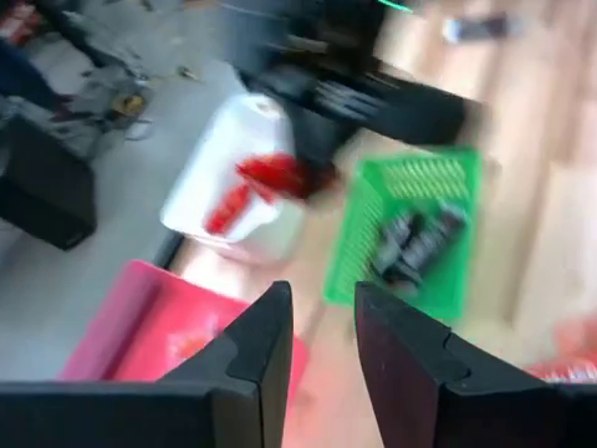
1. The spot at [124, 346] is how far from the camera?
Approximately 49.5 cm.
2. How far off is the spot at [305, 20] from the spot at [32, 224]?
Approximately 244.9 cm.
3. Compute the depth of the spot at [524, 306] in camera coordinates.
Approximately 32.1 cm.
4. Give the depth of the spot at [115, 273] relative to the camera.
Approximately 206.9 cm.
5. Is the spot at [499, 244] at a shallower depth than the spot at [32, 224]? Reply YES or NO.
YES.
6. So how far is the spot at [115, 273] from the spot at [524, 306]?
Approximately 209.5 cm.
